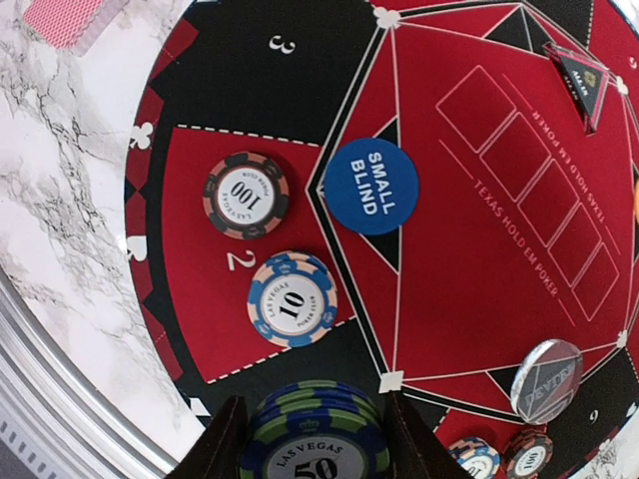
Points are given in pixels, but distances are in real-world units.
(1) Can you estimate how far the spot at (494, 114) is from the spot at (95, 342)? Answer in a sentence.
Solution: My estimate is 269 millimetres.
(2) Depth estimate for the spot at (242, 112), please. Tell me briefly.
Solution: Looks like 167 millimetres.
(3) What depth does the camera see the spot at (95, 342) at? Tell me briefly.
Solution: About 168 millimetres from the camera.
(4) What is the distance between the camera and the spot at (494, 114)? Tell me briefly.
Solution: Roughly 174 millimetres from the viewpoint.
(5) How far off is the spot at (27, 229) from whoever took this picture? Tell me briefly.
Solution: 163 millimetres from the camera.
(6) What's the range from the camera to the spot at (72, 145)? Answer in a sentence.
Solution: I'd estimate 163 millimetres.
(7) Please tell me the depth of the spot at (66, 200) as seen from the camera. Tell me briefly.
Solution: 164 millimetres from the camera.
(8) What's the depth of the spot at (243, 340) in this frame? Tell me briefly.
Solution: About 170 millimetres from the camera.
